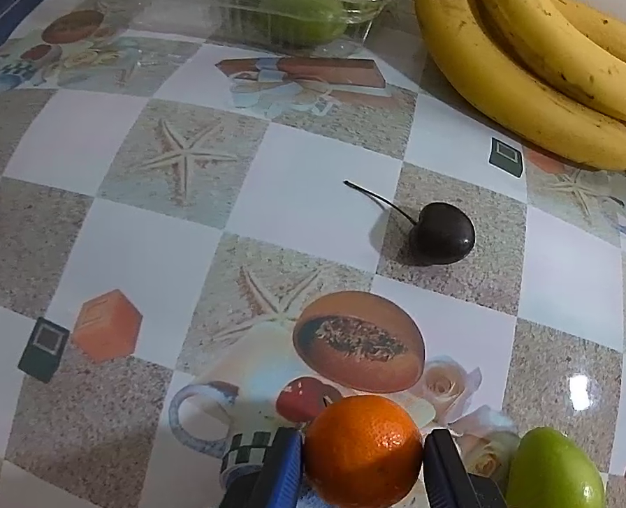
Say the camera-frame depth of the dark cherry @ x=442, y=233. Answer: 16.4cm
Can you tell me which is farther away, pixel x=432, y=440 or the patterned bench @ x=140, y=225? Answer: The patterned bench @ x=140, y=225
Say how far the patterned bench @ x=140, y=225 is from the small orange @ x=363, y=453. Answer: 13.1cm
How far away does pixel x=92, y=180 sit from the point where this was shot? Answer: 18.2cm
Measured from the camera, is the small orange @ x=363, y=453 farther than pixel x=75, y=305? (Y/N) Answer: N
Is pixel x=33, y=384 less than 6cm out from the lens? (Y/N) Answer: N
